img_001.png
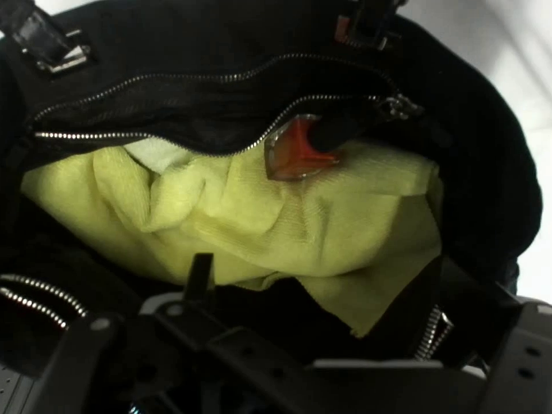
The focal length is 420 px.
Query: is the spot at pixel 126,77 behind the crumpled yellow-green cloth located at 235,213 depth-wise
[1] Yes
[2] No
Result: [2]
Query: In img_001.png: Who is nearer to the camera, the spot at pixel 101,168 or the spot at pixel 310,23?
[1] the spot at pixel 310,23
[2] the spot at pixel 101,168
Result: [1]
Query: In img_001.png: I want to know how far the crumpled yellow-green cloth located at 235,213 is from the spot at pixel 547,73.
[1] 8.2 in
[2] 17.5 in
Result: [1]
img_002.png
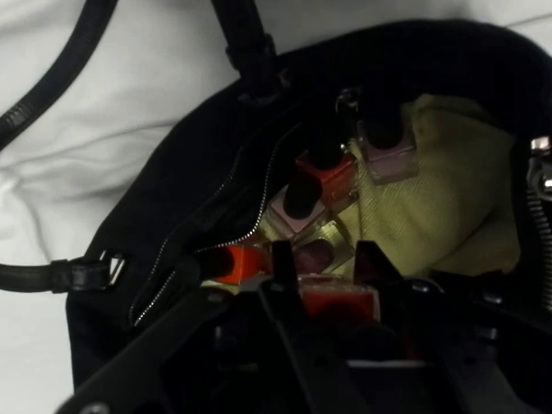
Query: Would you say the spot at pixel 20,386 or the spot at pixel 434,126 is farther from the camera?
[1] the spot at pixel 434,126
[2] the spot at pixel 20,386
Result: [2]
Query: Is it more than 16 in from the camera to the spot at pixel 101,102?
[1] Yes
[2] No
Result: [2]
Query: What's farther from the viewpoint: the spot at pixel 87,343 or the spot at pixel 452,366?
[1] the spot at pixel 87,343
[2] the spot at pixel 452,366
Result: [1]
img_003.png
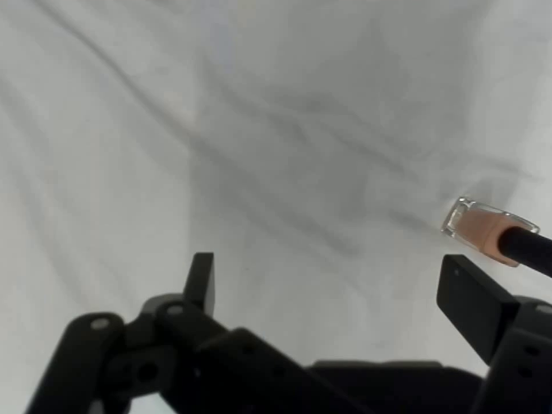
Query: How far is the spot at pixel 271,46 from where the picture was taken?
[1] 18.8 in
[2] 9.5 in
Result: [2]
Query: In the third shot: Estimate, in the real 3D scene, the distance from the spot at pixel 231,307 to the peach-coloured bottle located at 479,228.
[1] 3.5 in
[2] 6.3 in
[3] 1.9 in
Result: [2]
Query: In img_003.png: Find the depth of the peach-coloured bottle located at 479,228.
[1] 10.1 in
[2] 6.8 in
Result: [1]
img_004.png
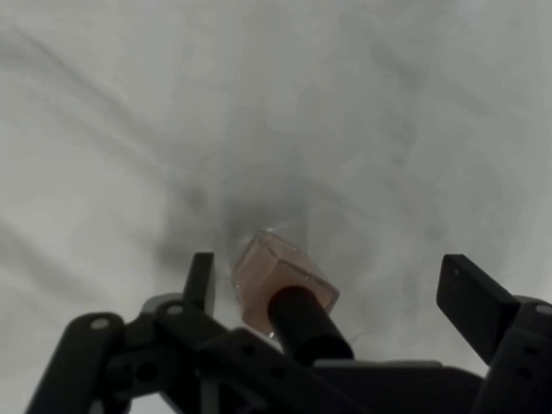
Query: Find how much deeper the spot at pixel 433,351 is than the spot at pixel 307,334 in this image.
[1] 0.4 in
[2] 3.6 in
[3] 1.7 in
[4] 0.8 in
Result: [2]
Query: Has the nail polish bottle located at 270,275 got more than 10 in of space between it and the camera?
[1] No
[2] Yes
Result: [1]
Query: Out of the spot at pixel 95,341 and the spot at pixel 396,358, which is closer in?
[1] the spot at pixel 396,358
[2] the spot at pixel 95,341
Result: [2]
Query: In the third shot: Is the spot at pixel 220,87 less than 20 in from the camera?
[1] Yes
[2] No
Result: [1]
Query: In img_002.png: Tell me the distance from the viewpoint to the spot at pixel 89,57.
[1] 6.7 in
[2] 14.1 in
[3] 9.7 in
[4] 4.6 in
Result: [3]
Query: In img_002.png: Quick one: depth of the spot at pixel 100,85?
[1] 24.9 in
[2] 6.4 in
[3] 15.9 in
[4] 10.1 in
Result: [4]
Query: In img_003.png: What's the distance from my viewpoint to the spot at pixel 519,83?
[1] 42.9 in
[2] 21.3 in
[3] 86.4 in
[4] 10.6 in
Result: [4]
